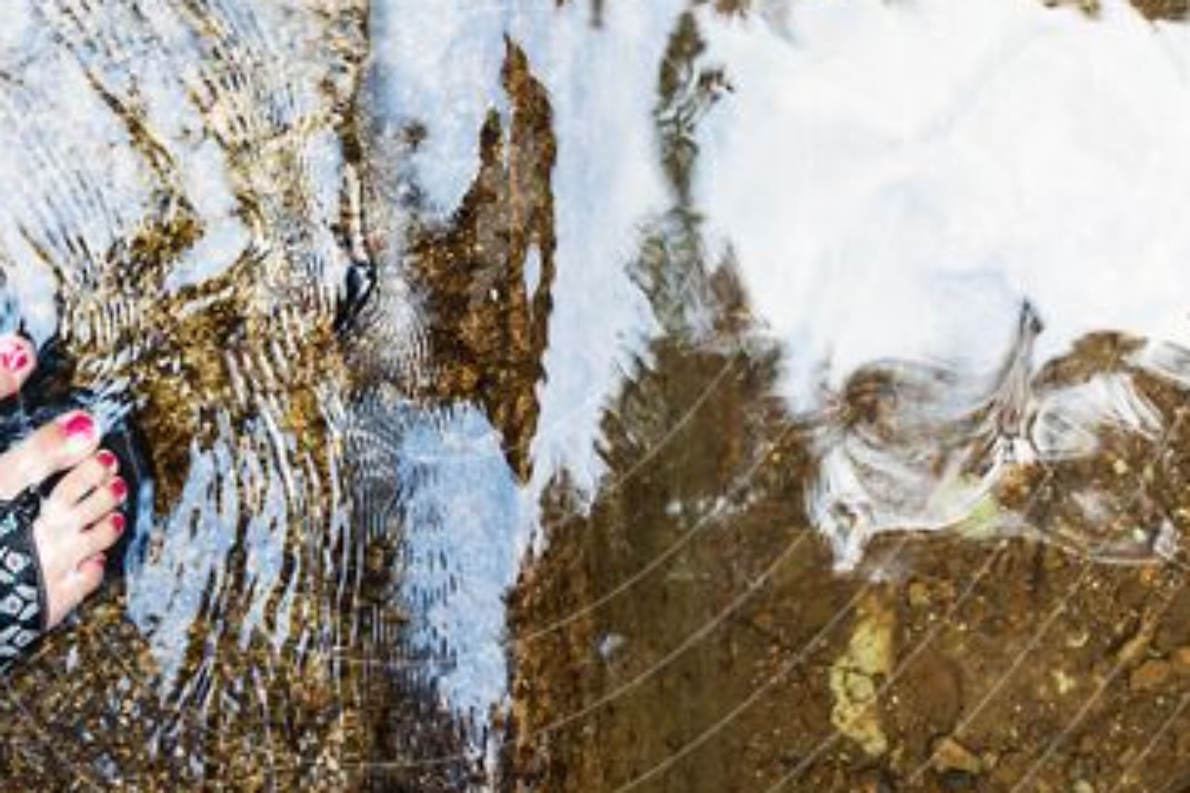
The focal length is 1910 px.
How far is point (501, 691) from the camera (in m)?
1.07
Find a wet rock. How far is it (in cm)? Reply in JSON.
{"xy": [865, 678], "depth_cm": 104.5}
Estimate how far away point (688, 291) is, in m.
1.06
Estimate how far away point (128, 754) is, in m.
1.07
